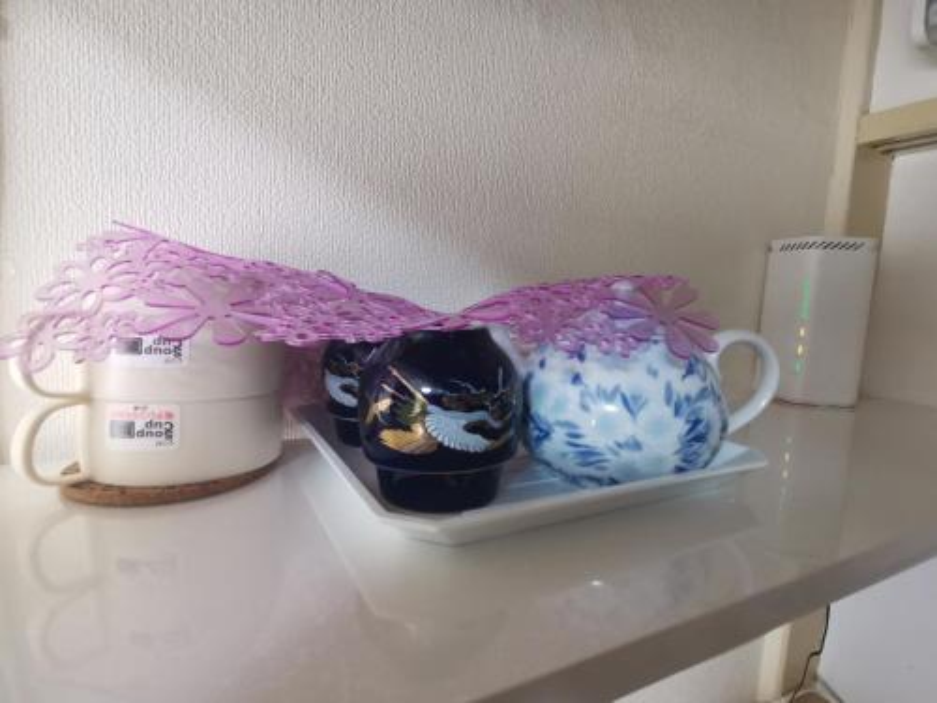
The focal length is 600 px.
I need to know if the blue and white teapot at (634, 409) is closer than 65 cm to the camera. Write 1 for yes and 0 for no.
1

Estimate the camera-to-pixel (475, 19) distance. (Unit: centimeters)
51.4 cm

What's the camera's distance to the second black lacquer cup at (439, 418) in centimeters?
30.2 cm

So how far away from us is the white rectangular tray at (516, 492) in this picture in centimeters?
36.4 cm

